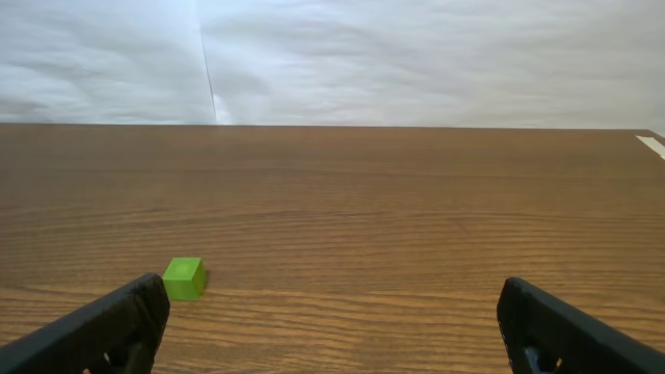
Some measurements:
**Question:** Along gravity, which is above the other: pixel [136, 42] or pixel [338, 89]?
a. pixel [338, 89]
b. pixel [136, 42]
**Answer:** b. pixel [136, 42]

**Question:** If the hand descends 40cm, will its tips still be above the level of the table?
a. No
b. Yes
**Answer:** a. No

